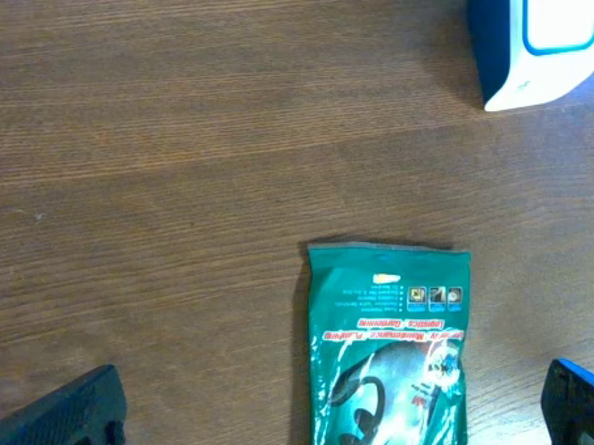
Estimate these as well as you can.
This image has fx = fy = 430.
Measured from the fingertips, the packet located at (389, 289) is 248 mm away.
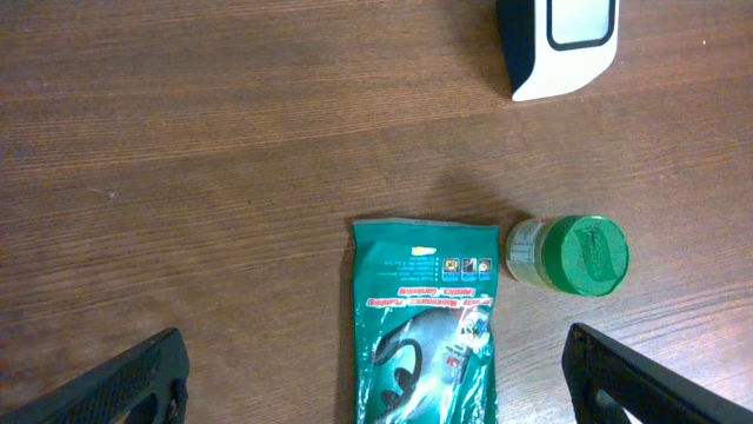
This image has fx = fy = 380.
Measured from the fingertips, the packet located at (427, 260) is 249 mm away.
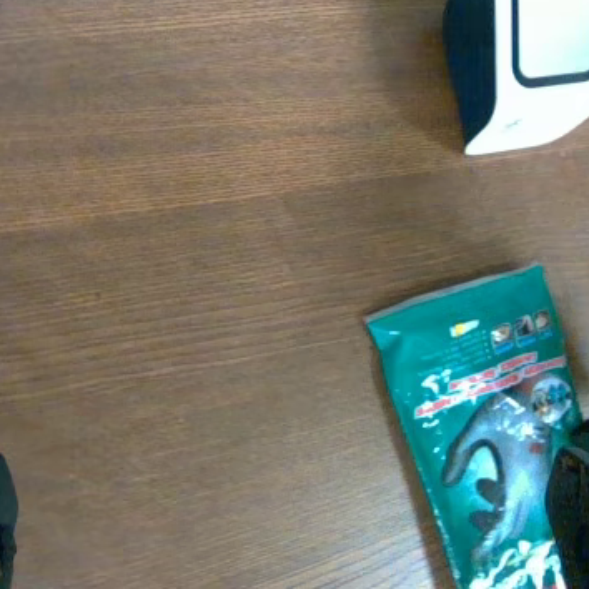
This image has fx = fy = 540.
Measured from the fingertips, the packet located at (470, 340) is 303 mm away.
